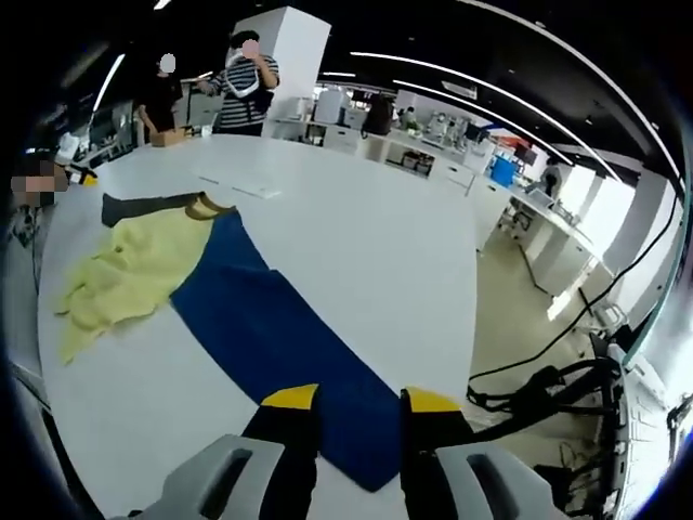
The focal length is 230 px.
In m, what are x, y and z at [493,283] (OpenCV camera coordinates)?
(1.261, 0.018, 1.832)

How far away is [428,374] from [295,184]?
505mm

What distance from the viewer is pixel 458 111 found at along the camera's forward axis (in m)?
4.15

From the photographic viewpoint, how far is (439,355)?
9.48 inches

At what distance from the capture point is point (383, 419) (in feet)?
0.58

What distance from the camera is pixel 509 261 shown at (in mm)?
2273

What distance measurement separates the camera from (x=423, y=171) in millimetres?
4195

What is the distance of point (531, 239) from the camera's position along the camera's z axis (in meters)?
2.37

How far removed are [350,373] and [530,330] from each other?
6.423 feet

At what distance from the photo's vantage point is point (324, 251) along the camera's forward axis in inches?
13.32

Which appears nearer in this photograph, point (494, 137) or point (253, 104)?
point (253, 104)

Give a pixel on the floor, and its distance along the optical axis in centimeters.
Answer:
(511,316), 154.4 centimeters

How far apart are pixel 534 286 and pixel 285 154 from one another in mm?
2669

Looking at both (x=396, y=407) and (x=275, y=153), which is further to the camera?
(x=275, y=153)

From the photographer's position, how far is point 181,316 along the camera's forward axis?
0.663ft

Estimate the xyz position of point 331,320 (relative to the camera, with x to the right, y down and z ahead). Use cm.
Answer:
(-2.6, 4.3, 25.0)

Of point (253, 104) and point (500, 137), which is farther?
point (500, 137)

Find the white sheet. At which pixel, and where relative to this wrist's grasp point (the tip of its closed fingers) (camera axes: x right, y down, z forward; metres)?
(240, 187), offset (-0.281, -0.275, 0.333)

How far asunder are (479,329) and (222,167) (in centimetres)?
164.7
